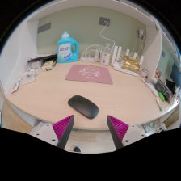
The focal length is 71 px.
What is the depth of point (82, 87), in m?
0.323
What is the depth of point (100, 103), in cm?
26.5
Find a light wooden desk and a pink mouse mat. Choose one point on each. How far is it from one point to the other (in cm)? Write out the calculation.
Light wooden desk: at (48, 97), depth ~ 25.9 cm
Pink mouse mat: at (89, 74), depth ~ 41.0 cm
Offset across the image ~ 20.7 cm
Depth offset = 41.0 - 25.9 = 15.1 cm
Distance = sqrt(offset across the image**2 + depth offset**2) = sqrt(20.7**2 + 15.1**2) = 25.6 cm
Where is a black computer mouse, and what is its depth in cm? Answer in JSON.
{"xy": [82, 106], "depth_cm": 22.5}
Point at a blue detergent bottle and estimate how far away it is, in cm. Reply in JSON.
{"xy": [68, 47], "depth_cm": 45.2}
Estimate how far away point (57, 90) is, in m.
0.292
